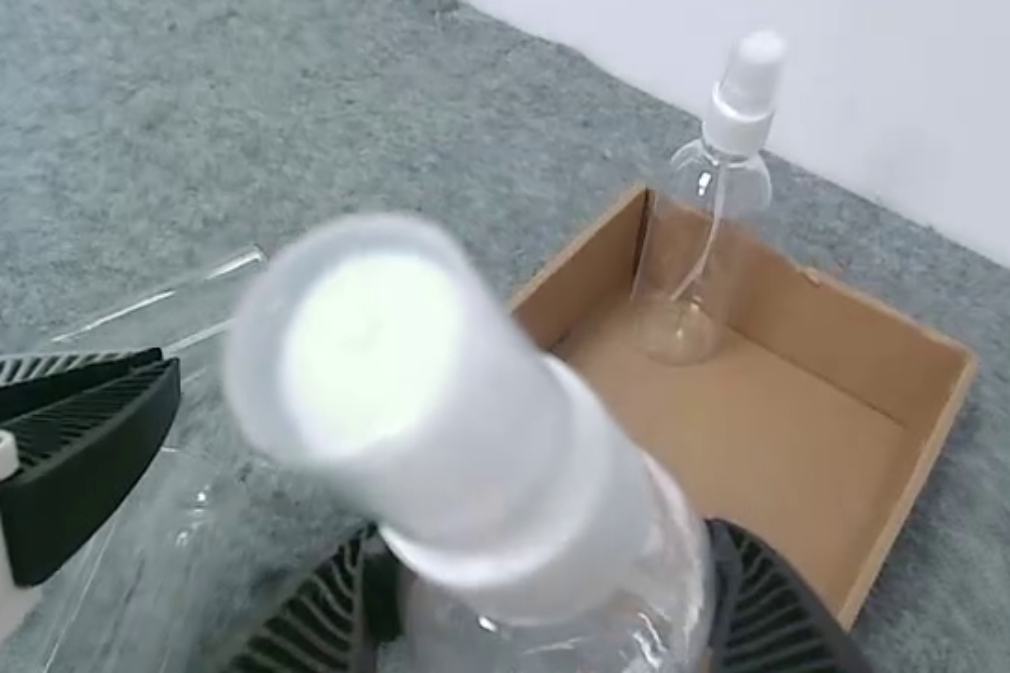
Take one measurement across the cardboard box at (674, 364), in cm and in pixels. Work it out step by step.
Physical span ≈ 15.6 cm
Edges: (526, 287), (916, 492)
Span in pixels = √((916 − 526)² + (492 − 287)²) = 441 px
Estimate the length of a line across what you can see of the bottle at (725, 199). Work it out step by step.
Physical span ≈ 3.8 cm
Edges: (665, 179), (760, 211)
Span in pixels = √((760 − 665)² + (211 − 179)²) = 100 px
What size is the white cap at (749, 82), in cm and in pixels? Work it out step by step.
Physical span ≈ 4.2 cm
Edges: (726, 153), (767, 30)
Span in pixels = √((767 − 726)² + (153 − 30)²) = 130 px
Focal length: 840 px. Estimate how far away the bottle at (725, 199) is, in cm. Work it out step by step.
Distance = focal length × physical span / span in pixels = 840 × 3.8 / 100 = 31.9 cm
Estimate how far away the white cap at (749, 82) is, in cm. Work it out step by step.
Distance = focal length × physical span / span in pixels = 840 × 4.2 / 130 = 27.1 cm
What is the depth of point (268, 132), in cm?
45.1
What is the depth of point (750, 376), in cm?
37.5
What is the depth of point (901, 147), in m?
0.448
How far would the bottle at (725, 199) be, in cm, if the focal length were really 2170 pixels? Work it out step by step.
Distance = focal length × physical span / span in pixels = 2170 × 3.8 / 100 = 82.5 cm
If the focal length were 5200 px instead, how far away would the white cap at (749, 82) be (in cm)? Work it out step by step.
Distance = focal length × physical span / span in pixels = 5200 × 4.2 / 130 = 168.0 cm
